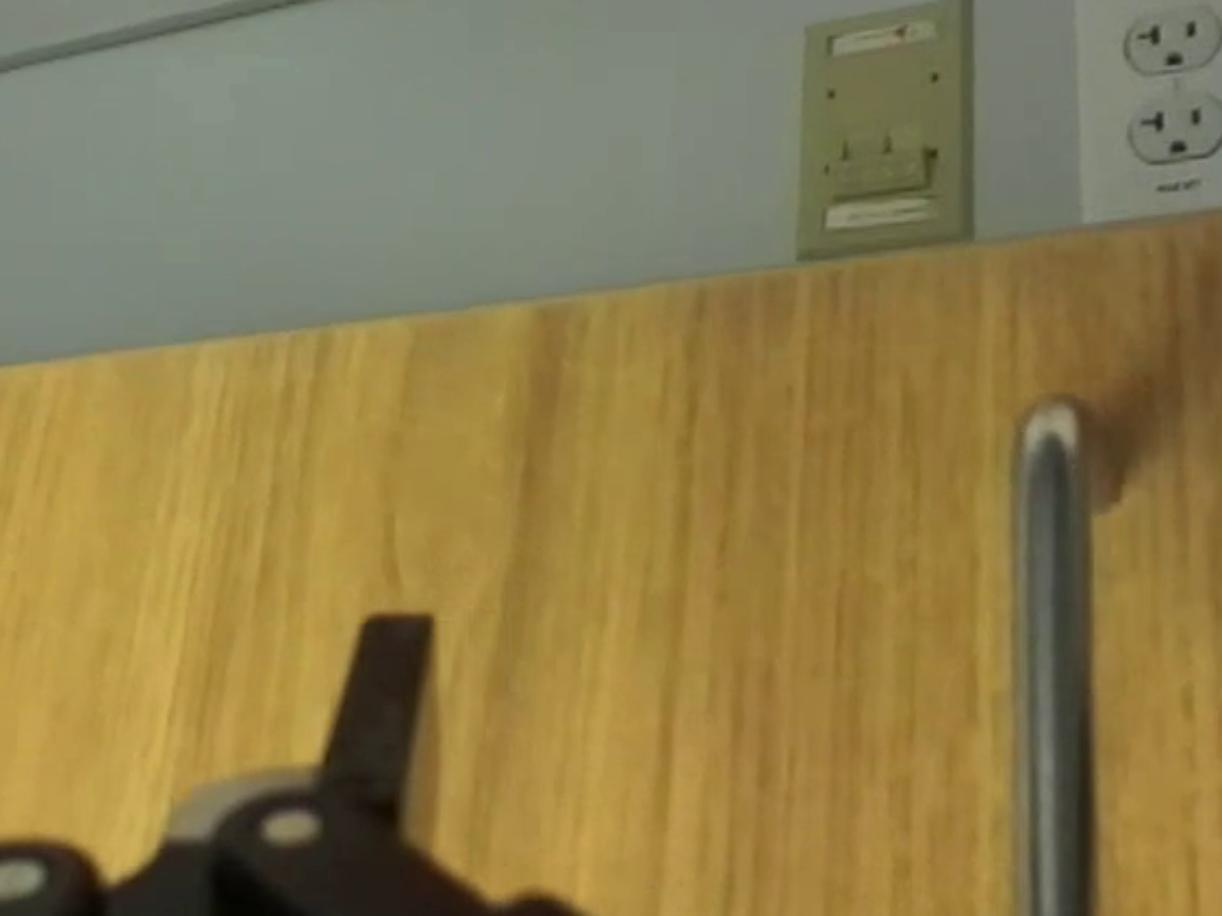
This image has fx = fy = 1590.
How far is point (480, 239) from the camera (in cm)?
75.3
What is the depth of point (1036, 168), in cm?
64.0
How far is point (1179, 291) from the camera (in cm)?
21.4
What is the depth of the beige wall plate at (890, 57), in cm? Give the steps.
Actual span ~ 7.0 cm
Opposite edges: (802, 128), (969, 128)
Apparent span = 969 - 802 = 167 px
Depth = focal length * actual span / apparent span = 1590 * 7.0 / 167 = 66.6 cm
